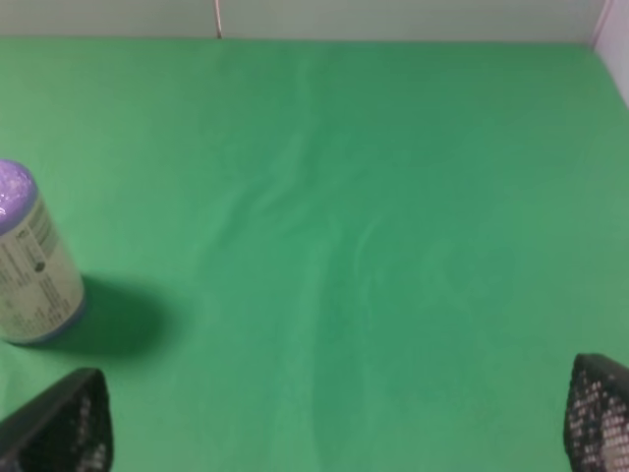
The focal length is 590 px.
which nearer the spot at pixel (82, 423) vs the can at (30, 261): spot at pixel (82, 423)
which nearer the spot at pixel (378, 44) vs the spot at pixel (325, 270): spot at pixel (325, 270)
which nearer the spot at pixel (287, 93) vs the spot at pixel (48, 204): spot at pixel (48, 204)
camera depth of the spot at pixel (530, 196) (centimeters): 50.9
